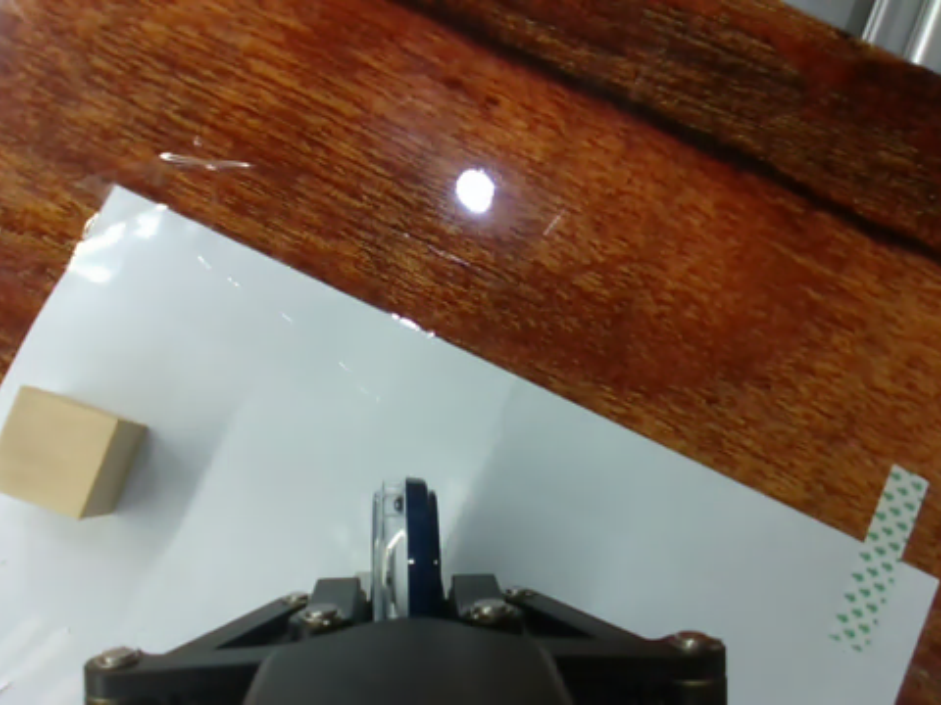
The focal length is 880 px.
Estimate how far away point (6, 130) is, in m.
0.30
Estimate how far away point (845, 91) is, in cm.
31.2
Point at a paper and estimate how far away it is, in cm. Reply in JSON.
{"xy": [300, 398], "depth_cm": 28.8}
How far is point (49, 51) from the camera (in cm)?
30.2
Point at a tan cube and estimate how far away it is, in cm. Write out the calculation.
Position in the image: (65, 451)
Opposite edges: (1, 433), (124, 478)
Size in the image = √((124 − 1)² + (478 − 433)²) = 131 px
Real size ≈ 3.7 cm
Distance = focal length × real size / size in the image = 880 × 3.7 / 131 = 24.9 cm
